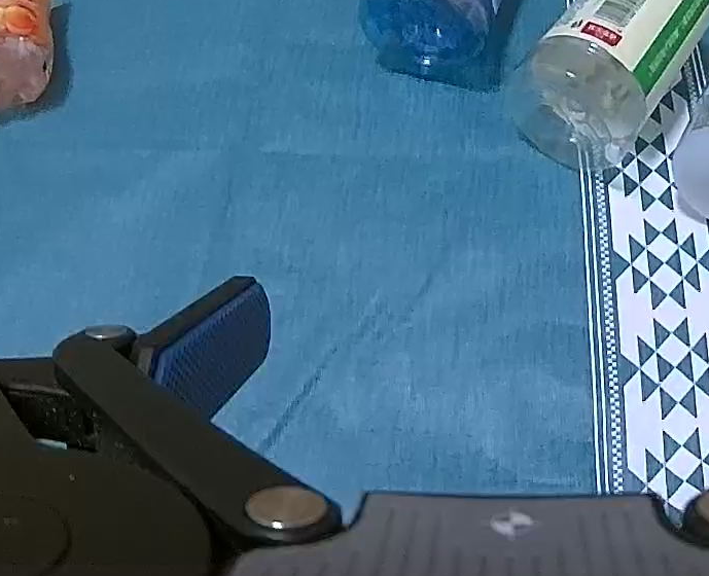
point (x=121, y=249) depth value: 36.4 cm
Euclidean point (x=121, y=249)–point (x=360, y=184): 12.2 cm
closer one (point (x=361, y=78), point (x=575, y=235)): point (x=575, y=235)
